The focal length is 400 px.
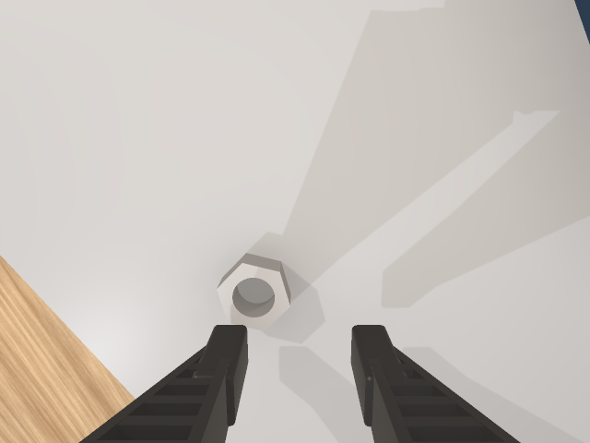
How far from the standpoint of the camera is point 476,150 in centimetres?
11.9

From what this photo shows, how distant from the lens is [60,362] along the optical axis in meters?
0.135

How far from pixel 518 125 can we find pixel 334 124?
0.176 ft

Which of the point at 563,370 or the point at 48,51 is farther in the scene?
the point at 563,370

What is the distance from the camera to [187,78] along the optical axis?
0.375 feet

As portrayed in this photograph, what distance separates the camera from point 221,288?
117 mm

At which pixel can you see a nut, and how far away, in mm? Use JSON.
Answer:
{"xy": [253, 310], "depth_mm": 123}

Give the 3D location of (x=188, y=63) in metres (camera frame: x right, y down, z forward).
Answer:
(-0.030, -0.045, 0.113)

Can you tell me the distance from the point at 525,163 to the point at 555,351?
64 mm

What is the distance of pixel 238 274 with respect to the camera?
0.116 meters

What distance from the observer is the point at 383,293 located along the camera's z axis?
128 mm

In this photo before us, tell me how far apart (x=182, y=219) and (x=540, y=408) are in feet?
0.445

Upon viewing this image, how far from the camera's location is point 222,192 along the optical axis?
121 millimetres

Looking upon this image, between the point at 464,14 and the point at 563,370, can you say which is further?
the point at 563,370

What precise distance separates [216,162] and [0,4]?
0.072 meters

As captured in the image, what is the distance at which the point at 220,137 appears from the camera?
118mm

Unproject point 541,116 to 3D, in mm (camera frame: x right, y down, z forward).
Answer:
(72, -30, 117)
